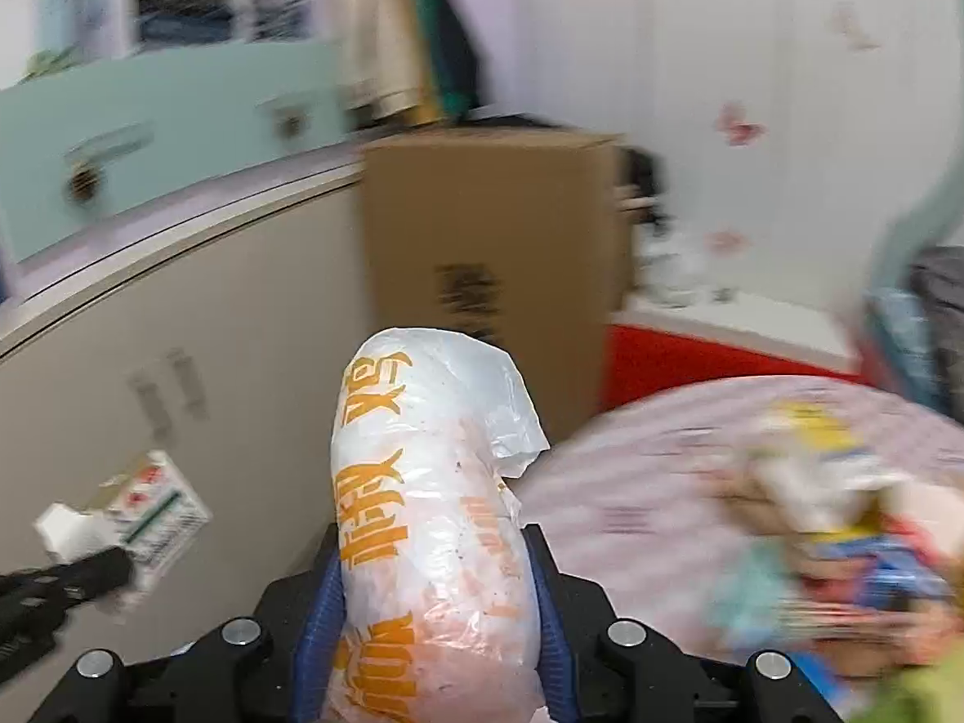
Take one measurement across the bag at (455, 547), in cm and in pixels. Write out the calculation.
Physical span: about 3.9 cm
Edge pixels: (339, 546), (526, 549)
Span in the image = sqrt((526 - 339)^2 + (549 - 546)^2) = 187 px
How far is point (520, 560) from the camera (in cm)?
10.0
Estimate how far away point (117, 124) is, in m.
0.516
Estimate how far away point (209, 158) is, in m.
0.683
